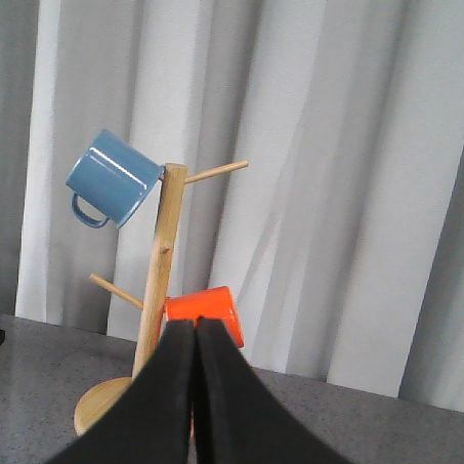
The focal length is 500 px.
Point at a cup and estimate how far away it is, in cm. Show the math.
Pixel: (113, 176)
Endpoints: (76, 163), (139, 205)
Size in pixels = √((139 - 76)² + (205 - 163)²) = 76 px
Physical size ≈ 6.7 cm
Distance from the camera = focal length · physical size / size in pixels = 500 · 6.7 / 76 = 44.1 cm
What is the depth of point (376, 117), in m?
0.604
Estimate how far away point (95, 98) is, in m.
0.638
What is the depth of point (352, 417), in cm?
62.8
